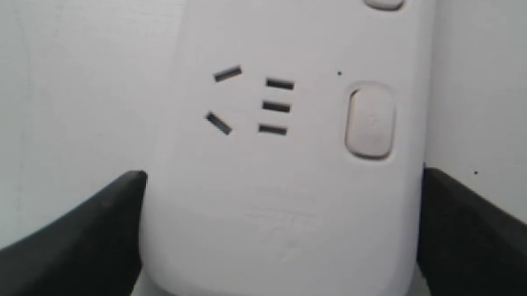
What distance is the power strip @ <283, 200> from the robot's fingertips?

approximately 2.1 cm

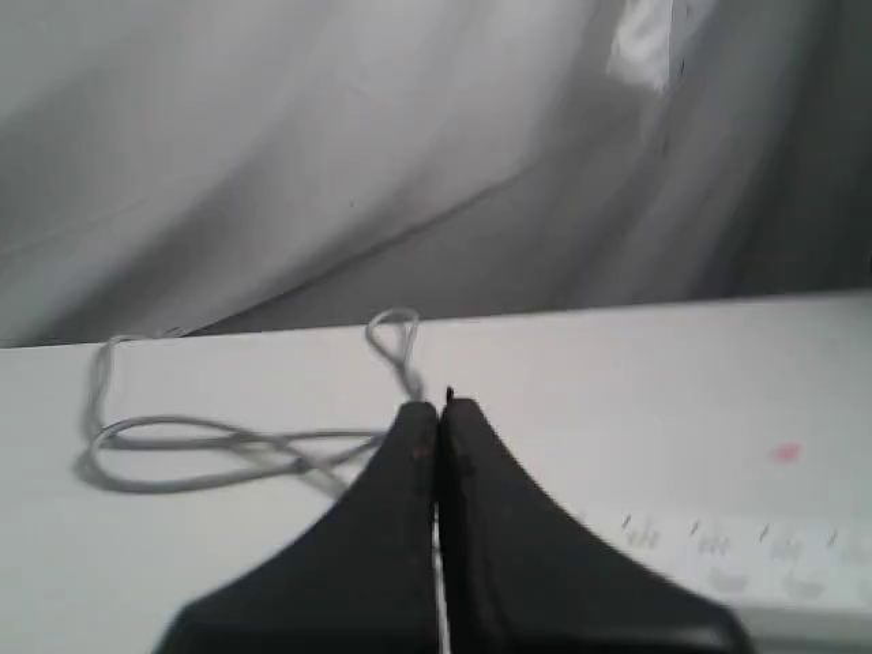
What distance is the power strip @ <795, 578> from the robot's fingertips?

approximately 33.4 cm

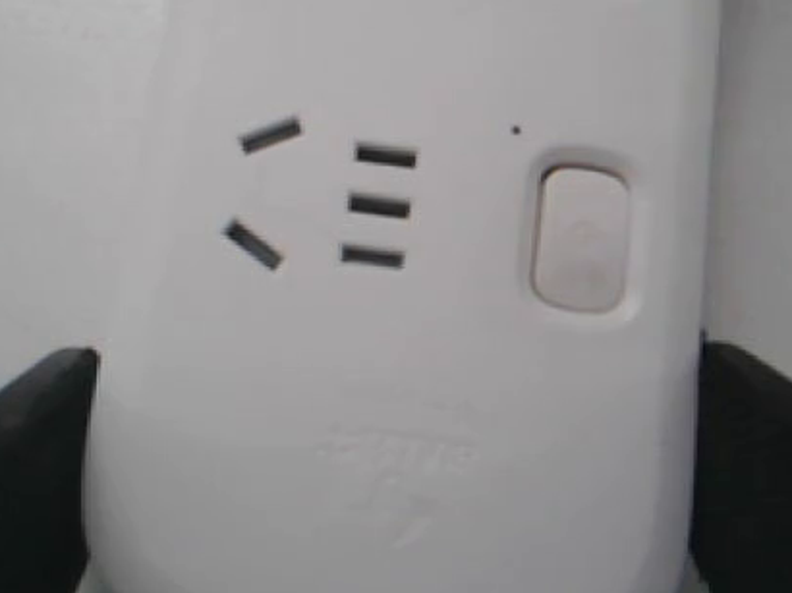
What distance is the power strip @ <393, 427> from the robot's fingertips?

approximately 1.7 cm

